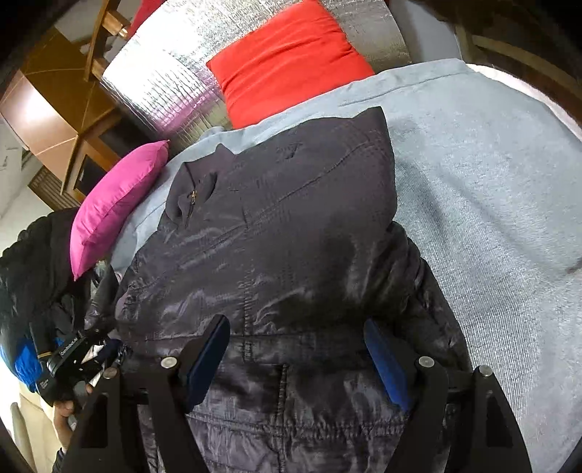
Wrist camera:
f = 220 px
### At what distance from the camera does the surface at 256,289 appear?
151 mm

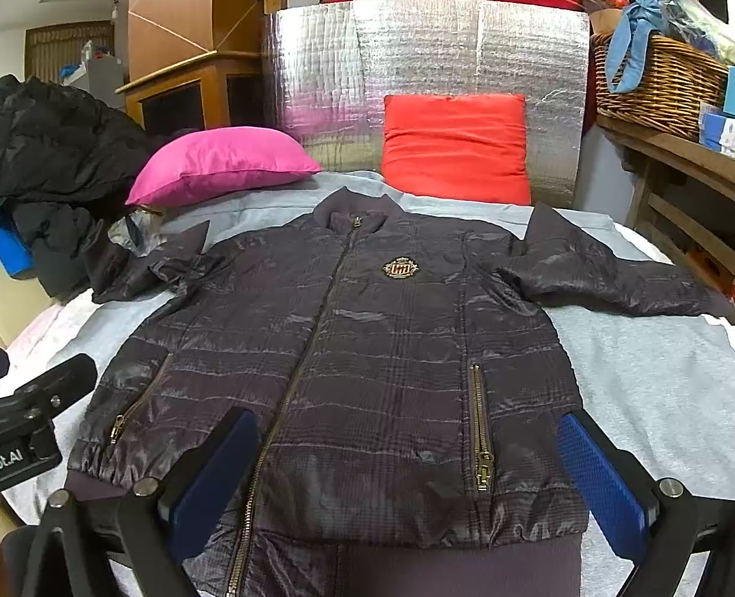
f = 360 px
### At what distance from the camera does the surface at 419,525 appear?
193 mm

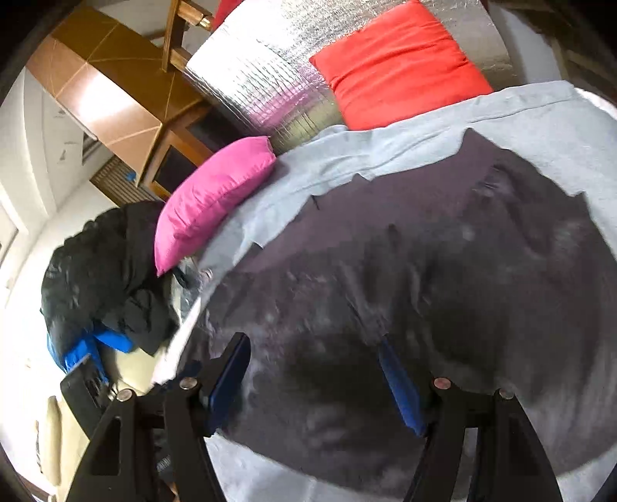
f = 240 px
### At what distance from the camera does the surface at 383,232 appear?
222 mm

